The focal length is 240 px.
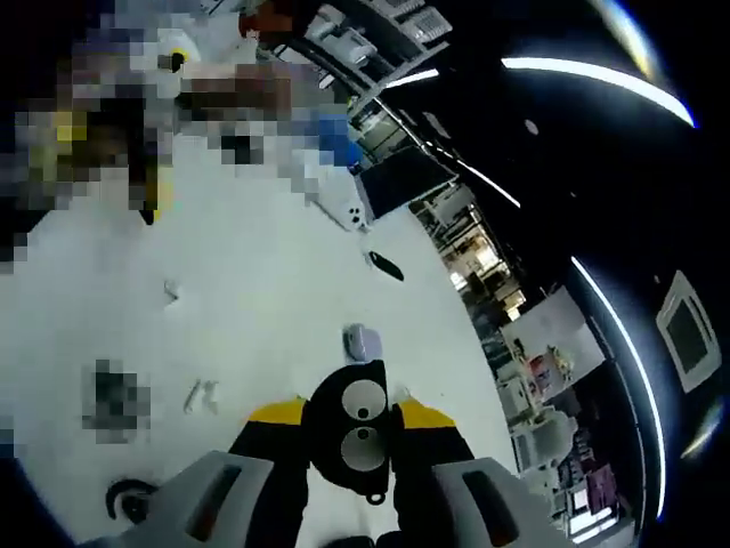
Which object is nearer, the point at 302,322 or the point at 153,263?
the point at 153,263

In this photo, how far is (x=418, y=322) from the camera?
19.91 inches

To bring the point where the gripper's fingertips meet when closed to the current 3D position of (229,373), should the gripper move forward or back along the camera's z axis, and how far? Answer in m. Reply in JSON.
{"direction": "forward", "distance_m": 0.034}

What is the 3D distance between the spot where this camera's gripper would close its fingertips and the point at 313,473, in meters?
0.114

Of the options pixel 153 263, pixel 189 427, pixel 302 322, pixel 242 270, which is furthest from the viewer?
pixel 302 322

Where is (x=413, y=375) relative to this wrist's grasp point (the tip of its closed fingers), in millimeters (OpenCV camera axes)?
(82, 85, 242)

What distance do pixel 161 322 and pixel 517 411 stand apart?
286.1 centimetres

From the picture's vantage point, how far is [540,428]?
146.3cm

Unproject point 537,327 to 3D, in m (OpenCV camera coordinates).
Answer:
(3.385, 0.709, 3.527)

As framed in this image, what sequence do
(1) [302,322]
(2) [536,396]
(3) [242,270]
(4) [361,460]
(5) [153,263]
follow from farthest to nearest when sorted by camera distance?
(2) [536,396]
(1) [302,322]
(3) [242,270]
(5) [153,263]
(4) [361,460]

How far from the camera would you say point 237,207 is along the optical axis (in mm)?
277

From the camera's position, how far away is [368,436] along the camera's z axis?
9.4 centimetres

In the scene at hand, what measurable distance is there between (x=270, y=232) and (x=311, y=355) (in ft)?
0.562

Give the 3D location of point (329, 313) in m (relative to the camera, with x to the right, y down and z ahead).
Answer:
(-0.034, 0.031, 0.302)

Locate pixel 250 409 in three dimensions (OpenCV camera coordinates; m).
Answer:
(-0.082, 0.093, 0.158)

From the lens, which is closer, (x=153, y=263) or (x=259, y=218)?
(x=153, y=263)

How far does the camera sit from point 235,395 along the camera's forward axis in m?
0.155

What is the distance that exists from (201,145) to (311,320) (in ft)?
1.096

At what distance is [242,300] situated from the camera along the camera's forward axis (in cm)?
21.1

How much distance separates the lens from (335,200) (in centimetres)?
46.1

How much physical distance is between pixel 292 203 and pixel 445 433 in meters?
0.401

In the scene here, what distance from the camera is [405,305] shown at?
0.505 metres

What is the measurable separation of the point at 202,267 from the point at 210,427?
14.1cm

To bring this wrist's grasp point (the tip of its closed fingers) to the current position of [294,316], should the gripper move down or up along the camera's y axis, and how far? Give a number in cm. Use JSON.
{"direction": "up", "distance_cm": 2.5}

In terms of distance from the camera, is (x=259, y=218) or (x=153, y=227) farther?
(x=259, y=218)

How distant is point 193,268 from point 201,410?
4.90 inches

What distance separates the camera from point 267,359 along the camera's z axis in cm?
19.8
